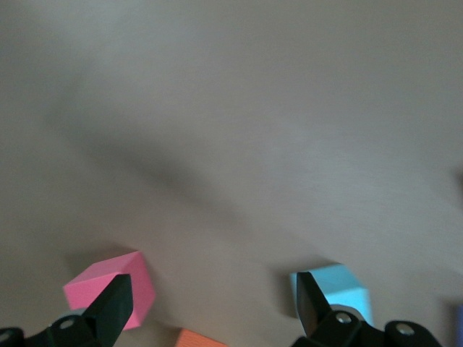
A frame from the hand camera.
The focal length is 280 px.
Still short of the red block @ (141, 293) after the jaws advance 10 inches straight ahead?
no
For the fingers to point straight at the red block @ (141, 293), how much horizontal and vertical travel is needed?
Jog 3.5 inches to the left and 3.4 inches down.
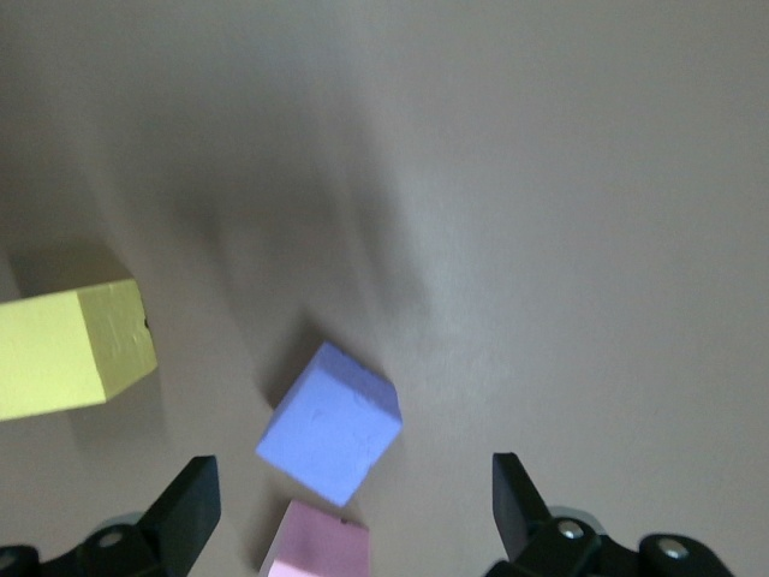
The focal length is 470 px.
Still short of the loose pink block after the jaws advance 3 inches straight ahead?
yes
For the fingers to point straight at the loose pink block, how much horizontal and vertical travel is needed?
Jog 1.1 inches to the left and 4.3 inches down.
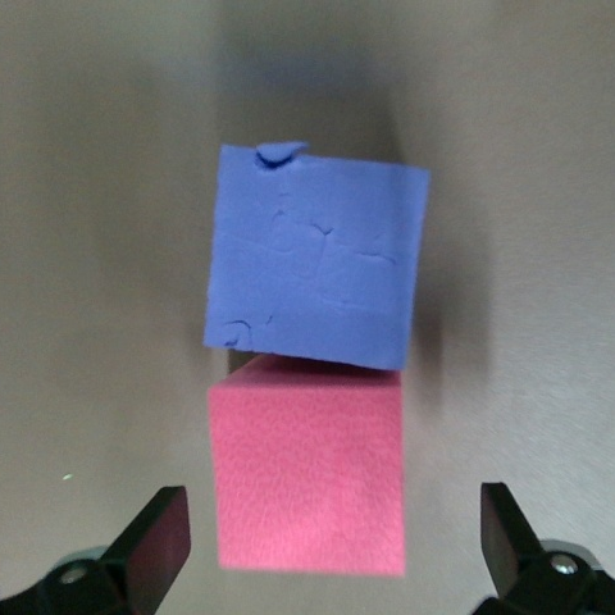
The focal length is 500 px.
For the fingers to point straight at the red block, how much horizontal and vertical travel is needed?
Jog 0.3 inches to the left and 0.5 inches up.
